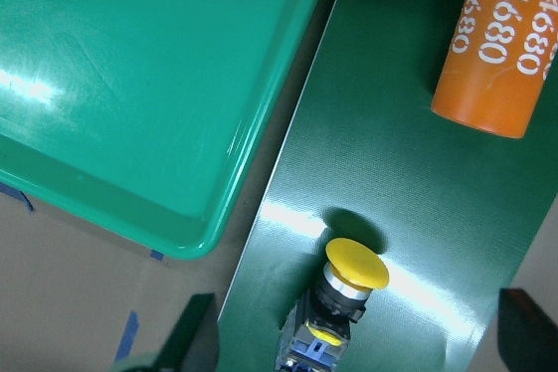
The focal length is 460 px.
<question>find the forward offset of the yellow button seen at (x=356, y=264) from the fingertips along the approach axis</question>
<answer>8.9cm</answer>
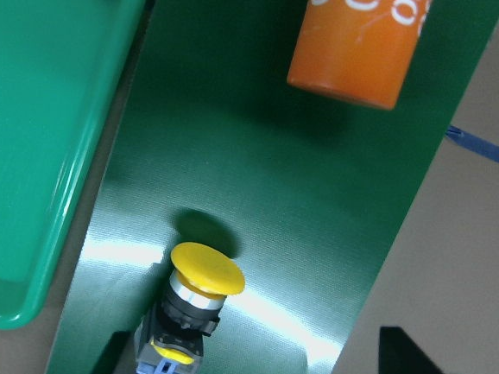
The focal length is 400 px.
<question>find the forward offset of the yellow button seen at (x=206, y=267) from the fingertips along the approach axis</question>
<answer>3.0cm</answer>
